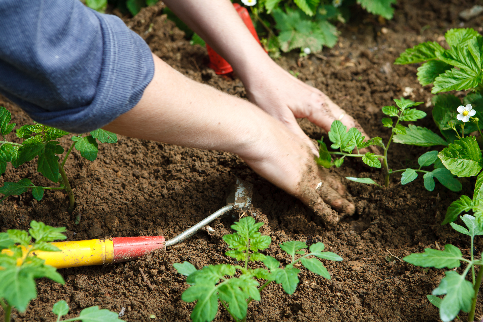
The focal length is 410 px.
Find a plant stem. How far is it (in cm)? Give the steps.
Position in the image: (68, 191)
Endpoints: (60, 163), (78, 223)
Size in the image = sqrt((78 - 60)^2 + (223 - 163)^2) = 63 px
Actual size ≈ 9.0 cm
Depth = focal length * actual size / size in the image = 410 * 9.0 / 63 = 58.6 cm
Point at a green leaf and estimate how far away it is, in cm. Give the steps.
Position in the image: (436, 258)
Endpoints: (403, 259), (461, 256)
Size in the image = sqrt((461 - 403)^2 + (259 - 256)^2) = 58 px
Actual size ≈ 6.3 cm
Depth = focal length * actual size / size in the image = 410 * 6.3 / 58 = 44.5 cm
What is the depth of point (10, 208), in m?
0.593
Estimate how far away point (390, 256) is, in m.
0.572
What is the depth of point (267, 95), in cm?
68.4
